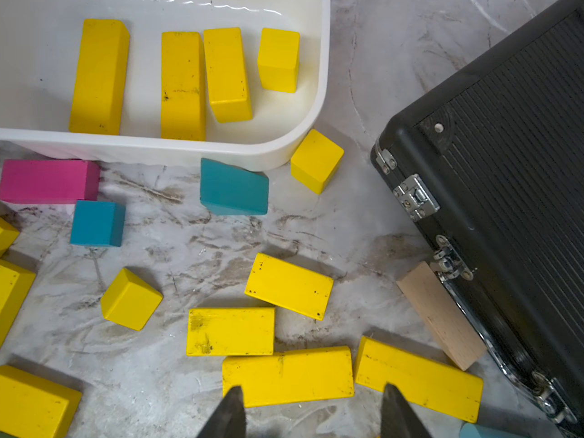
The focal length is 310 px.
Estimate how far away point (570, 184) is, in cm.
19.8
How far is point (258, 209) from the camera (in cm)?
23.8
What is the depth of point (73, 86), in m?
0.25
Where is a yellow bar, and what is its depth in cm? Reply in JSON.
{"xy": [287, 376], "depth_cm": 21.3}
